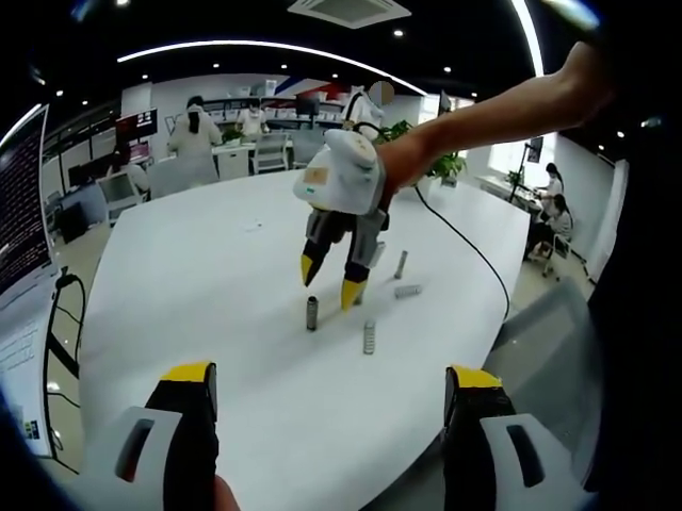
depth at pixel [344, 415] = 21 centimeters.
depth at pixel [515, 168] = 357 centimeters.
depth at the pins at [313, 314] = 29 centimeters.
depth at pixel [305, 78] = 459 centimeters.
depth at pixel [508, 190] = 242 centimeters.
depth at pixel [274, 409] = 21 centimeters.
